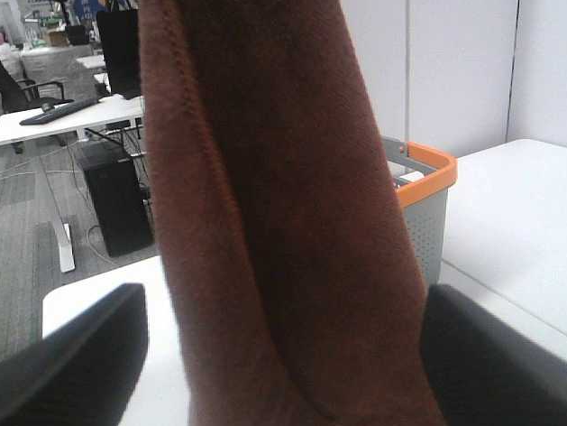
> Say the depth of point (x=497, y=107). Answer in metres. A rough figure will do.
0.82
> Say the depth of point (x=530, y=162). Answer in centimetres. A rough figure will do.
60
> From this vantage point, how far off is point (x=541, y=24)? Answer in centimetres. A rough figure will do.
80
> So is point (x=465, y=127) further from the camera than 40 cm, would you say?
yes
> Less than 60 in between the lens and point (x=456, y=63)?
yes
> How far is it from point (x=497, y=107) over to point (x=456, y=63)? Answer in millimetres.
127
